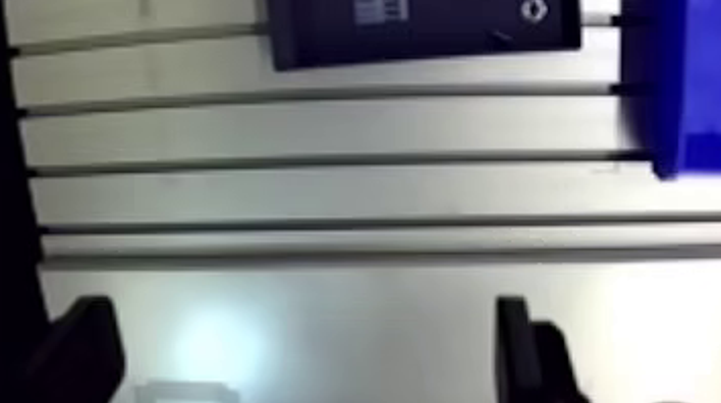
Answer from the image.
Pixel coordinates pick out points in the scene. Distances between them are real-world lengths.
How far does point x=141, y=23 sit from point x=449, y=171? -> 10.0 in
Does point x=597, y=251 sit beyond the 40 in mark from the camera? Return a boolean. -> false
For this image, determine the depth of point x=137, y=328. -> 24.8 in
the depth at point x=90, y=198? -> 23.8 in
I need to know if point x=139, y=159 is closer than 10 in to the camera. Return a boolean. -> false
Could you estimate how far point x=367, y=277 is from the camera? -> 23.4 in
Please report the distance between the lens and point x=141, y=23. -> 21.8 in
Estimate the distance from the camera to point x=449, y=171. -> 22.5 in
